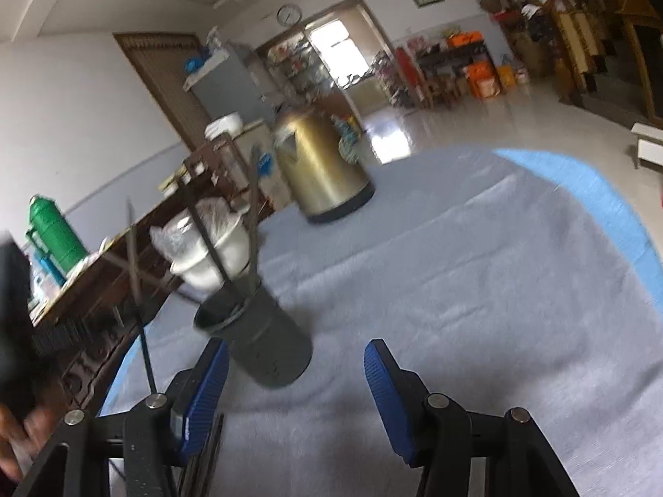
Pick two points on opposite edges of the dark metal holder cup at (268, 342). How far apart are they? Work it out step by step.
Real span ≈ 12.5 cm
Edges: (214, 292), (302, 373)
Apparent span = sqrt((302 - 214)^2 + (373 - 292)^2) = 120 px
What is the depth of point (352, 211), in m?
0.533
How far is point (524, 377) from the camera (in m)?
0.153
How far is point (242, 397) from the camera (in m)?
0.303
